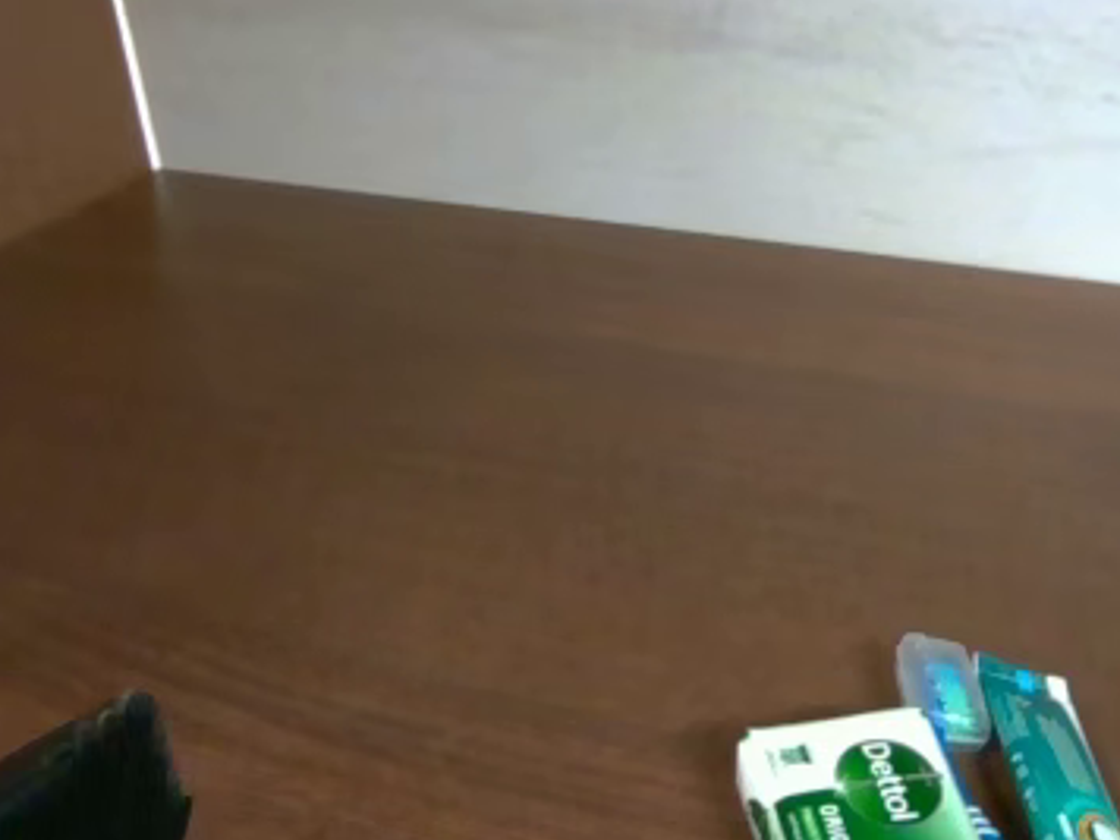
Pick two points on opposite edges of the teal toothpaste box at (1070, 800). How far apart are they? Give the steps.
Physical size ≈ 2.3 cm
Edges: (1026, 815), (1103, 789)
Size in the image = √((1103 - 1026)² + (815 - 789)²) = 81 px
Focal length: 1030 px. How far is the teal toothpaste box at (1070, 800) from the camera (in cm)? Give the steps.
Distance = focal length · physical size / size in the image = 1030 · 2.3 / 81 = 29.2 cm
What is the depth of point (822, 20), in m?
0.583
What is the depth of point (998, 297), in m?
0.582
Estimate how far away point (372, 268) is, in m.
0.610
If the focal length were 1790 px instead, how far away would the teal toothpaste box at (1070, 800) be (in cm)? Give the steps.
Distance = focal length · physical size / size in the image = 1790 · 2.3 / 81 = 50.8 cm
